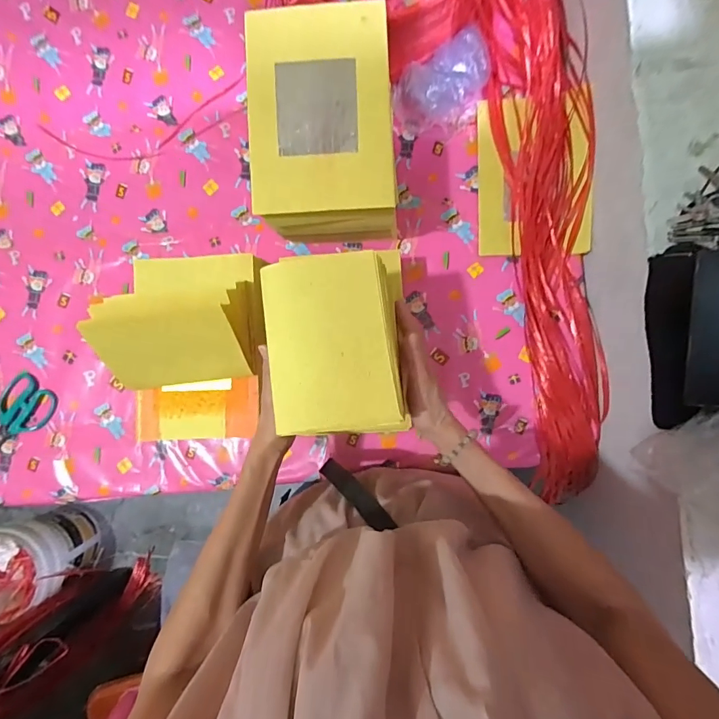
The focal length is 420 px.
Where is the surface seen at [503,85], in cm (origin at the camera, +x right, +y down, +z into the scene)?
(21.5, -41.0, 62.5)

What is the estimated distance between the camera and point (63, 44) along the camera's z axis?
0.648 m

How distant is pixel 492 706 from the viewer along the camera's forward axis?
7.28 inches

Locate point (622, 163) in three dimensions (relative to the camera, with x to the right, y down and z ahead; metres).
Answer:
(0.335, -0.250, 0.533)

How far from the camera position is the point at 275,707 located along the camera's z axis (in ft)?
0.669

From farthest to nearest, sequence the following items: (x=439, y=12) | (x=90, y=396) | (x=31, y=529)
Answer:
(x=31, y=529), (x=90, y=396), (x=439, y=12)

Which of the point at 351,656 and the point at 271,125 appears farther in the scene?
the point at 271,125

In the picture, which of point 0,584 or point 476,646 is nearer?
point 476,646

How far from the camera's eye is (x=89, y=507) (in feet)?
4.440

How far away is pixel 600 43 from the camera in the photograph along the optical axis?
55.5cm

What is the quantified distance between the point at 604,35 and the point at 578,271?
11.84 inches

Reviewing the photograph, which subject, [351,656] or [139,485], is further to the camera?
[139,485]

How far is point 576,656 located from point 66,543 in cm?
145.0

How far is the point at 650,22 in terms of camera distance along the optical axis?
0.494 metres

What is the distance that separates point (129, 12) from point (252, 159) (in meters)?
0.431

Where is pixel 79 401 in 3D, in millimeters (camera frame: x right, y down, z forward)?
(-433, 64, 645)

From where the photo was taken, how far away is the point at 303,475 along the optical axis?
62.6 cm

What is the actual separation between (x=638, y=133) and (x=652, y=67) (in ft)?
0.252

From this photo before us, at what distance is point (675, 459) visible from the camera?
1.507 ft

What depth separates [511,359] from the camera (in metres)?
0.620

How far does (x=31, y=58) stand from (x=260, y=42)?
447 millimetres

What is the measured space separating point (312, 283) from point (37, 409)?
0.533 metres

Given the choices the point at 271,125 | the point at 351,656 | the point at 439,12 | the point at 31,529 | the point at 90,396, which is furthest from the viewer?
the point at 31,529
